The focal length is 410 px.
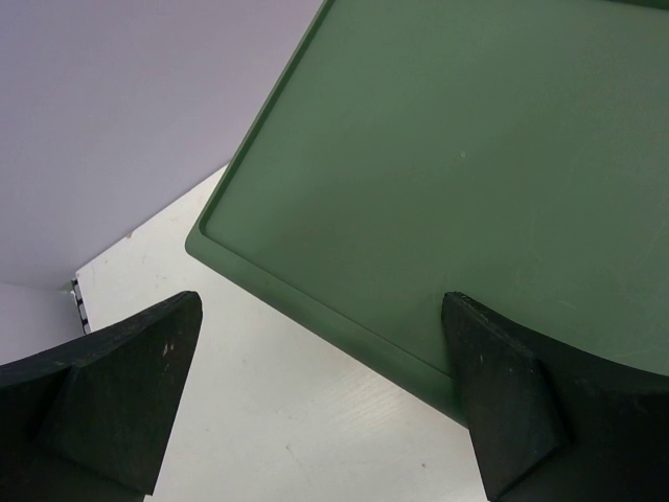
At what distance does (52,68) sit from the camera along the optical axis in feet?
0.975

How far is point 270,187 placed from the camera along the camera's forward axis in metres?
0.191

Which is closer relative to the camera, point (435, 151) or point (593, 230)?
point (593, 230)

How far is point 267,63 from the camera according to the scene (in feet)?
1.243

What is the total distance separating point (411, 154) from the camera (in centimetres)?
17.3

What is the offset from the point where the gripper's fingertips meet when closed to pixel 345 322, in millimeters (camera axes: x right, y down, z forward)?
(9, 10, 14)

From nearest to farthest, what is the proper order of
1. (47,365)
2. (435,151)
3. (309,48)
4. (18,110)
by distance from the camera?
(47,365), (435,151), (309,48), (18,110)

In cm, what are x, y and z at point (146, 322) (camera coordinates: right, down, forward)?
(-5.2, 1.8, 11.2)

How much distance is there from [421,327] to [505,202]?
0.190ft

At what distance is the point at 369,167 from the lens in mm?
178

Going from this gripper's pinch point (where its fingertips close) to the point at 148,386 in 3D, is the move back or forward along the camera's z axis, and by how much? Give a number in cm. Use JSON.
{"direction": "back", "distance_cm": 3.8}

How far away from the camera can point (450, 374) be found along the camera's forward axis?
14.7cm

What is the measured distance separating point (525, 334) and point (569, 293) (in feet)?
0.177

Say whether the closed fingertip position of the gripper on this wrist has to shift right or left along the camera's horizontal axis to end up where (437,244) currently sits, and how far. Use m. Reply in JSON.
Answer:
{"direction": "right", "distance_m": 0.045}

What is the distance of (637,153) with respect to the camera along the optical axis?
0.143 metres

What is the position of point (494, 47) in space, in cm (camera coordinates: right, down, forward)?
(6.7, -8.9, 17.3)

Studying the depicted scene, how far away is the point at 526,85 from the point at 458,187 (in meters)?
0.051

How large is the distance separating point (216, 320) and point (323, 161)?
0.291m

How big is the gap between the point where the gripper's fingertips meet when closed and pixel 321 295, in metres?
0.021

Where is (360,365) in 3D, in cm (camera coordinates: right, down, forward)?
(2.1, 9.8, 36.9)

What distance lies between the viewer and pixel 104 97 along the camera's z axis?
0.333m

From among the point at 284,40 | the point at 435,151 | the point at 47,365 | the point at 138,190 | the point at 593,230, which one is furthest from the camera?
the point at 138,190

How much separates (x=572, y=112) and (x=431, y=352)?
0.107 meters

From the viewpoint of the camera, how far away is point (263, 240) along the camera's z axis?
7.29 inches

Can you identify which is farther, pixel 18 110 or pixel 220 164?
pixel 220 164

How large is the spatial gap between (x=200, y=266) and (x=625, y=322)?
1.314ft

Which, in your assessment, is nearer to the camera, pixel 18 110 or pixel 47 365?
pixel 47 365
